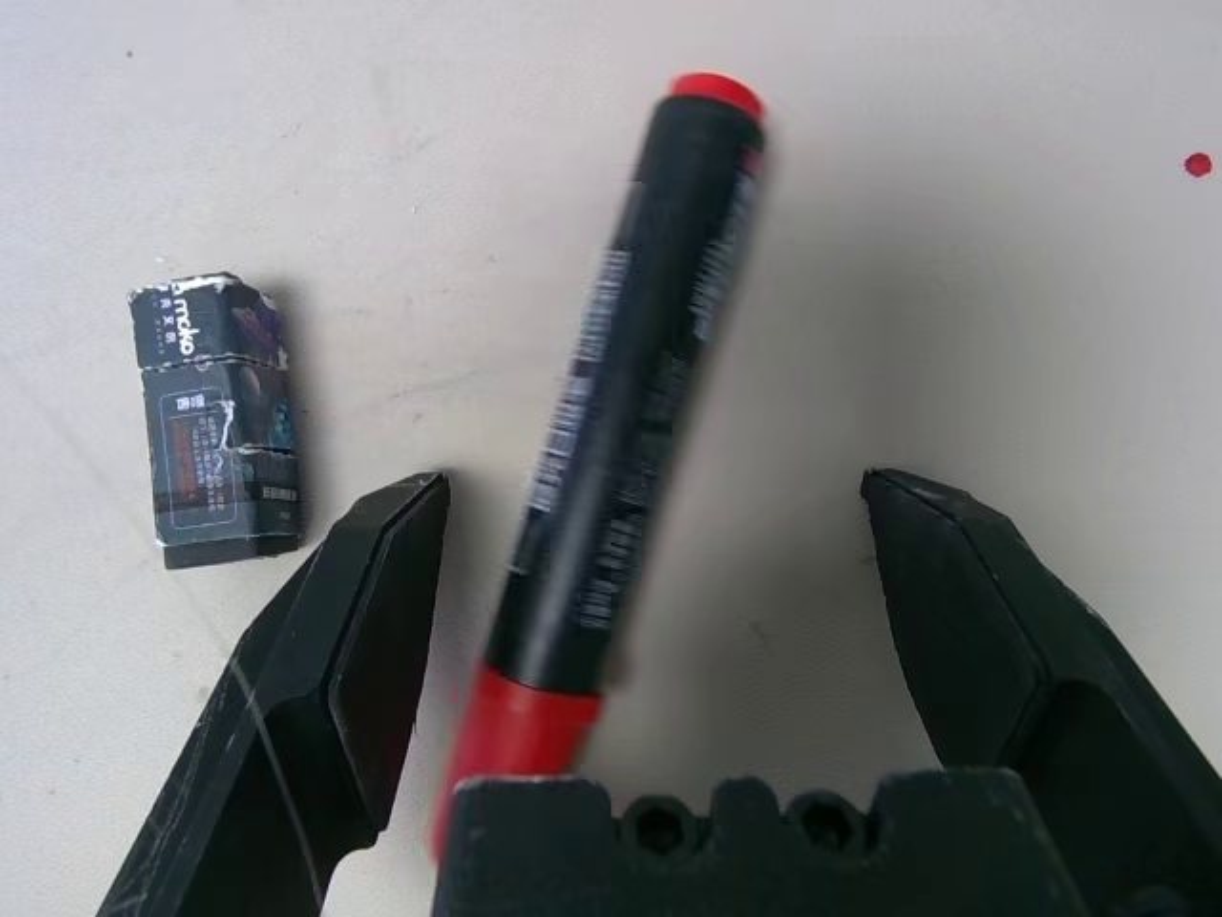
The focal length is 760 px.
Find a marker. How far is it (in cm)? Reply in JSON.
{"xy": [669, 262], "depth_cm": 11.2}
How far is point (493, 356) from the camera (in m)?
0.12
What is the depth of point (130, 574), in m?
0.12
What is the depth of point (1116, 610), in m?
0.12
